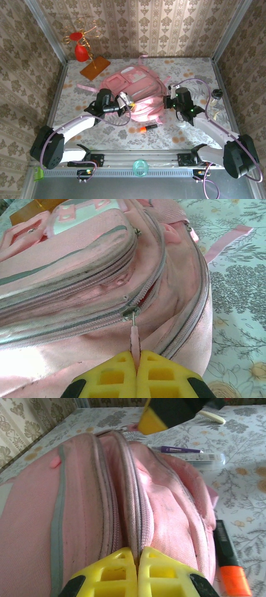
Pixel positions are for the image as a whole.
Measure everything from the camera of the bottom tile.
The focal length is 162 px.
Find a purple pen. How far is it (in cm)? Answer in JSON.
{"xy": [176, 449], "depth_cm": 38.5}
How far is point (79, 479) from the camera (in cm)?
15.2
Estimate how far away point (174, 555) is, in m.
0.097
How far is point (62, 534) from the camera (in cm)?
12.9
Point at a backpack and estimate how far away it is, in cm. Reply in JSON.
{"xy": [83, 502], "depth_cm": 13.4}
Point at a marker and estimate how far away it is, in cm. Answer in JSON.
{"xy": [228, 561], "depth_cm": 21.1}
